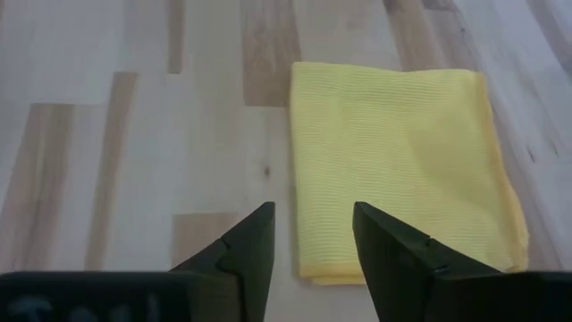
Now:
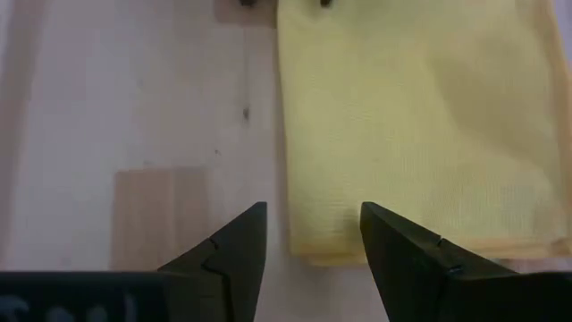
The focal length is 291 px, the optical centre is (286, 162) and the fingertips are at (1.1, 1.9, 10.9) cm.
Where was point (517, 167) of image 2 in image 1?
[472, 211]
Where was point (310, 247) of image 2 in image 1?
[314, 267]
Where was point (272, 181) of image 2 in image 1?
[285, 223]
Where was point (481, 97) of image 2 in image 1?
[440, 155]
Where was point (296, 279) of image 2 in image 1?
[303, 297]
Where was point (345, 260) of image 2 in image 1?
[343, 281]
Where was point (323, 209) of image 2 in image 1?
[324, 236]
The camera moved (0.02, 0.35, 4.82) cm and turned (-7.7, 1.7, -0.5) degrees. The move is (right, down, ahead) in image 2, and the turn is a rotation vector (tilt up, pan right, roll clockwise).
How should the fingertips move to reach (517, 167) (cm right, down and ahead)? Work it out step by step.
Match in image 1: (472, 211)
Lens distortion: small
With the camera's turn undone = (472, 211) rotated by (7.7, -1.7, 0.5) degrees = (457, 172)
Disparity in x = 457 - 517 = -60 px
Pixels from centre = 457 - 286 = 171 px
Depth = (focal length * move right - pixels from centre * move ahead) / disparity = (291 * 0.02 - 171 * 4.82) / (-60) = (5.82 - 824.22) / (-60) = -818.4 / (-60) = 13.6 cm
Right of the camera ~ 11.0 cm
Down from the camera ~ 0.3 cm
Offset = (right, down, depth) - fingertips = (11.0, 0.3, 13.6) - (1.1, 1.9, 10.9) = (9.9, -1.6, 2.7) cm
Between the fingers? no
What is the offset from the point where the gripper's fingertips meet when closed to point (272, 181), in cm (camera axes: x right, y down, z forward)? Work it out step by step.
Match in image 1: (285, 223)
Lens distortion: small
With the camera's turn undone = (285, 223) rotated by (7.7, -1.7, 0.5) degrees = (276, 183)
Disparity in x = 276 - 272 = 4 px, too small to triangulate
Depth ~ 13.2 cm
Right of the camera = (x - centre x) * depth / focal length = (272 - 286) * 13.2 / 291 = -0.6 cm
Down from the camera = (y - centre y) * depth / focal length = (181 - 162) * 13.2 / 291 = 0.9 cm
Offset = (right, down, depth) - fingertips = (-0.6, 0.9, 13.2) - (1.1, 1.9, 10.9) = (-1.7, -1.0, 2.3) cm
Between the fingers? no
